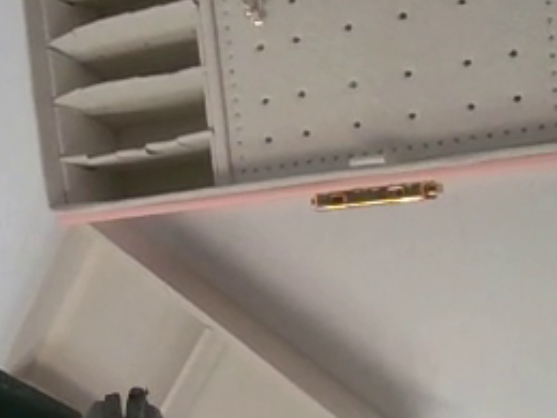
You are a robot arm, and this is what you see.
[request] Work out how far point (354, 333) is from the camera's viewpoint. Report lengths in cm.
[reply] About 36.6 cm
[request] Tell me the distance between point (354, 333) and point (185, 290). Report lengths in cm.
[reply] About 6.8 cm
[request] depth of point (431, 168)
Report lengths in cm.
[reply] About 26.7 cm
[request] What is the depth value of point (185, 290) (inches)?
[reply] About 14.5 in
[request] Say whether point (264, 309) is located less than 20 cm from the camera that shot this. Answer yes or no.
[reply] No
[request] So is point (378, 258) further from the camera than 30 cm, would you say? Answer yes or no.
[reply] Yes
